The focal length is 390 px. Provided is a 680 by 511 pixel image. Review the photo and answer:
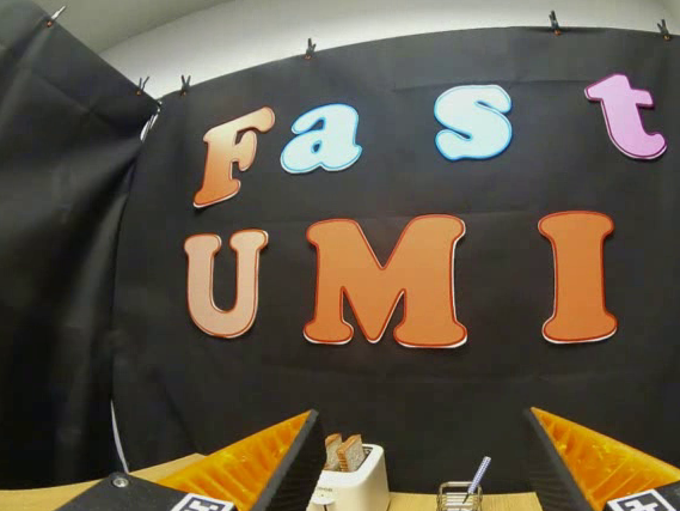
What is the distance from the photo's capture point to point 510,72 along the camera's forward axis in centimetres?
83.5

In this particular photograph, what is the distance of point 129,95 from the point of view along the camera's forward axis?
132.2 cm

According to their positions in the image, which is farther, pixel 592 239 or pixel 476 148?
pixel 476 148

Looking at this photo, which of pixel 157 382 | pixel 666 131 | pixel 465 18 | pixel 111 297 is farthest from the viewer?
pixel 465 18

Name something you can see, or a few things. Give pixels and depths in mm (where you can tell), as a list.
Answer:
- toaster (347, 500): 442 mm
- wire holder (459, 510)

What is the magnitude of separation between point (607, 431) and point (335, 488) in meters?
0.509

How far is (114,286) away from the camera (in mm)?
1149

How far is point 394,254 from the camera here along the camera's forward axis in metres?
0.777

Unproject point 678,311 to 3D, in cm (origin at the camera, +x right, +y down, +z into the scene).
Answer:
(63.0, 12.8, 53.2)

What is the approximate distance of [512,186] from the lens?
73.0cm

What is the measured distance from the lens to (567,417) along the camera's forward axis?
0.573 m

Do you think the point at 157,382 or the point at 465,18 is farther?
the point at 465,18

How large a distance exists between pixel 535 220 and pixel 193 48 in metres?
2.217

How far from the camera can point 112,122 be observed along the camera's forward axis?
1.269 meters

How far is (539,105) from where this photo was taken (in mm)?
769

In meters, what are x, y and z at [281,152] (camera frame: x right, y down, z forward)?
(-0.165, -0.310, 1.010)

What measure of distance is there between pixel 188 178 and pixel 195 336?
0.546 m

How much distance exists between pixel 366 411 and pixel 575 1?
2.115 meters
